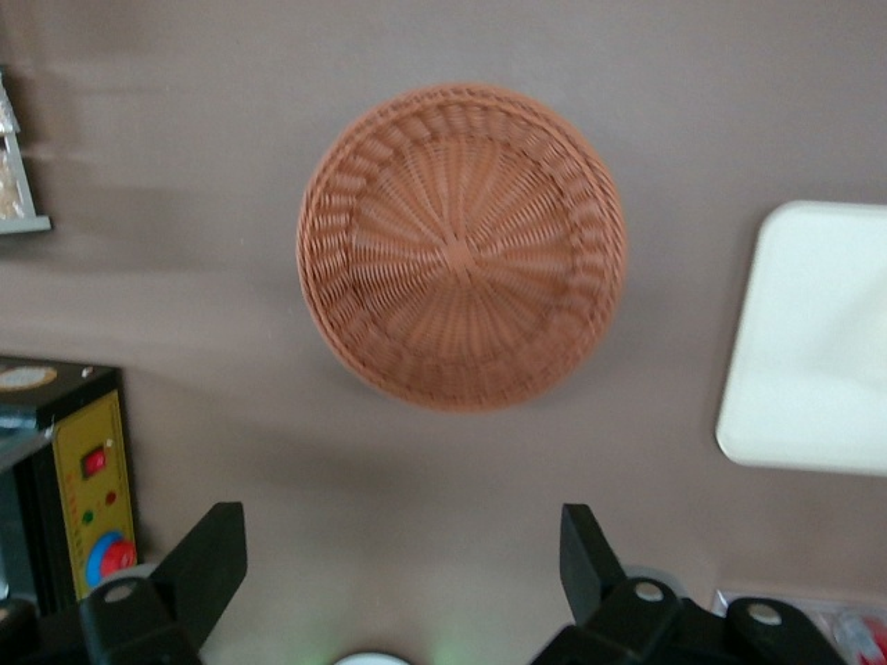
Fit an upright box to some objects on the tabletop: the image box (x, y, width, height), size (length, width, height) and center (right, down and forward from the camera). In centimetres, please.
- round wicker basket: [297, 85, 328, 325]; [28.3, 28.0, 5.5]; [1.5, -6.9, 50.2] cm

